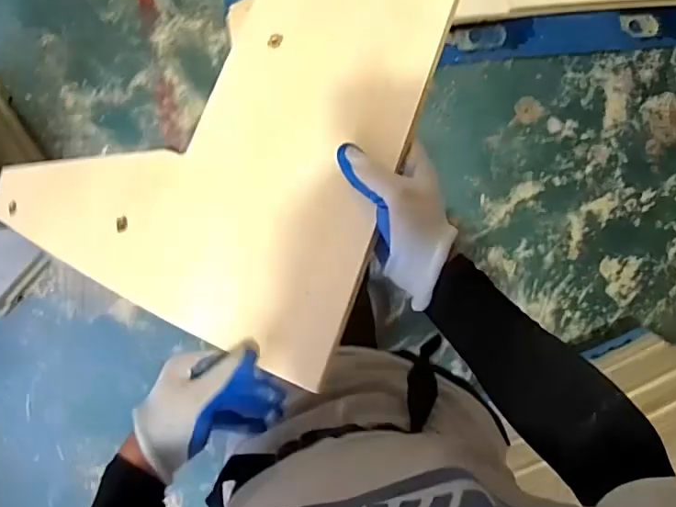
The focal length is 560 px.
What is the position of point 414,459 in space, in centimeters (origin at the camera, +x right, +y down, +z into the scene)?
(5.8, 16.4, 42.2)

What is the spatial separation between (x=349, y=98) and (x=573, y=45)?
0.928 metres

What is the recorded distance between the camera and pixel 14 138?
4.142ft

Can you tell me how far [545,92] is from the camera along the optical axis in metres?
1.316

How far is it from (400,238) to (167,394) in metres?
0.239

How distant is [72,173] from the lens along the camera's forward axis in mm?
608

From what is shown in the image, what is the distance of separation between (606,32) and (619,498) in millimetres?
1157

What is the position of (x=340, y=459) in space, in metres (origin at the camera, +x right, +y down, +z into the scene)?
(0.000, 0.172, 0.446)

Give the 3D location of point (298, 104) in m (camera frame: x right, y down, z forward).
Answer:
(-0.037, -0.139, 0.512)

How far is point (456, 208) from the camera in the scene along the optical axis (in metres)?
1.376

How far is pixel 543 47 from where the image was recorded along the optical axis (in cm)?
115.4

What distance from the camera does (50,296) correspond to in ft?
4.550

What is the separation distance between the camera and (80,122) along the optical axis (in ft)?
4.337

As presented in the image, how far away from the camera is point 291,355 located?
474 millimetres

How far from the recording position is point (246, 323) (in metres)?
0.497
